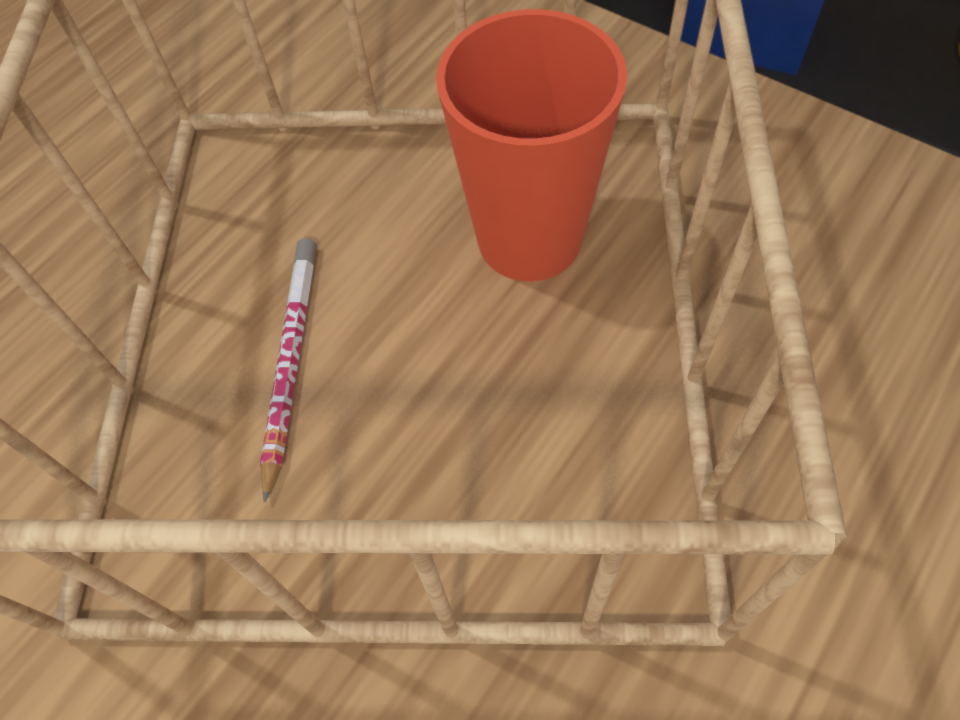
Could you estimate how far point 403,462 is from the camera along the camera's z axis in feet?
1.067

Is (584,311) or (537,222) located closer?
(537,222)

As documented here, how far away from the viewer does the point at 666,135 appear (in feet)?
1.273

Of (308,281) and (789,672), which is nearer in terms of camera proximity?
(789,672)

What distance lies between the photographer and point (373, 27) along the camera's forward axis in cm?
44.6

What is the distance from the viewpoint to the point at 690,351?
333mm

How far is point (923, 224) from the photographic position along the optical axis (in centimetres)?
36.8

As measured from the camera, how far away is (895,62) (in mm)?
778

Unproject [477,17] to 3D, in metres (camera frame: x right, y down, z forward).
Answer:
(-0.001, -0.183, 0.446)

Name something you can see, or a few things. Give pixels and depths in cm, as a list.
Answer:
- pencil (287, 365): 33.9 cm

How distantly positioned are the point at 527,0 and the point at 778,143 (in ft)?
0.519

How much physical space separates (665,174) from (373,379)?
0.530ft

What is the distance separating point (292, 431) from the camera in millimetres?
334

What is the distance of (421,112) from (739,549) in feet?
0.938

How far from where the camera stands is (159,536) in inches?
7.42

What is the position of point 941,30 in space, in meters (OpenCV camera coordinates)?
(0.441, -0.315, 0.795)

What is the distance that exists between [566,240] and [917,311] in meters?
0.150

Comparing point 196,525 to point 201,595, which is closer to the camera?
point 196,525
